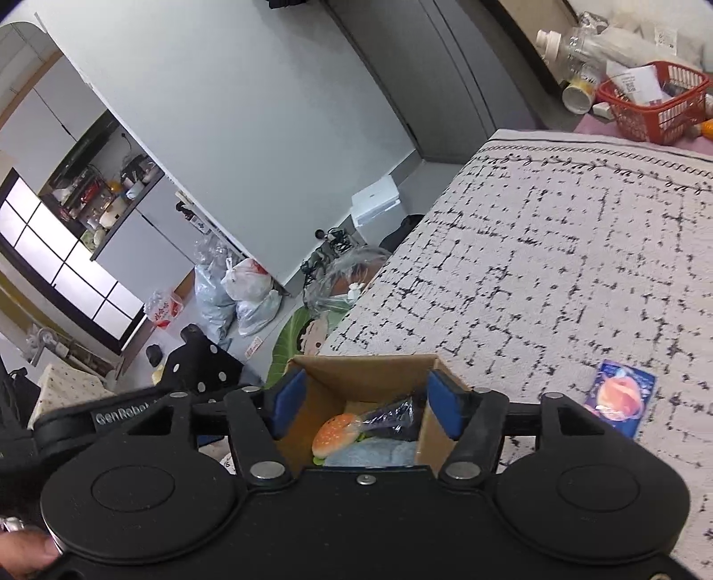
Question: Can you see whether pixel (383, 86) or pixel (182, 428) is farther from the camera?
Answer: pixel (383, 86)

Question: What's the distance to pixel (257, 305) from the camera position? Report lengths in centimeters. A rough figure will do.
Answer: 132

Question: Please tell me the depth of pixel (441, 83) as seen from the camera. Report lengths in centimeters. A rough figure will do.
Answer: 106

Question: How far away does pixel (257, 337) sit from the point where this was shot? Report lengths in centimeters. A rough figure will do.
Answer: 135

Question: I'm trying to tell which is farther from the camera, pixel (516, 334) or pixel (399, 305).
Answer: pixel (399, 305)

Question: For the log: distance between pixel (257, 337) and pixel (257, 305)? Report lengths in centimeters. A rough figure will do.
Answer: 14

